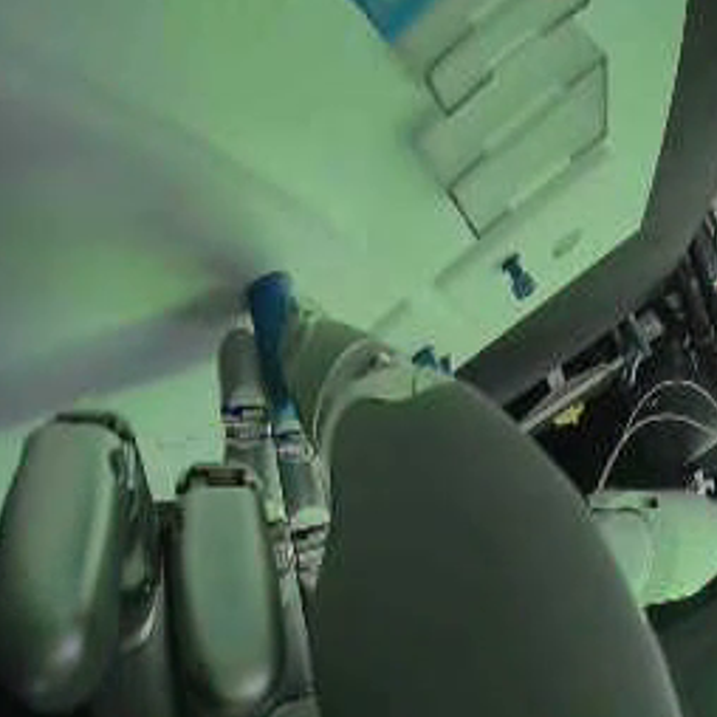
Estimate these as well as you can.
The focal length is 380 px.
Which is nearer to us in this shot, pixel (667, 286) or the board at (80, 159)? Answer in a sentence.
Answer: The board at (80, 159) is nearer.
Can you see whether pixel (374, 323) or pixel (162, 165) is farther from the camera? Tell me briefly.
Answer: Probably pixel (374, 323).
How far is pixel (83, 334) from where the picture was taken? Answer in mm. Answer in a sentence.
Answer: It's 116 mm away.
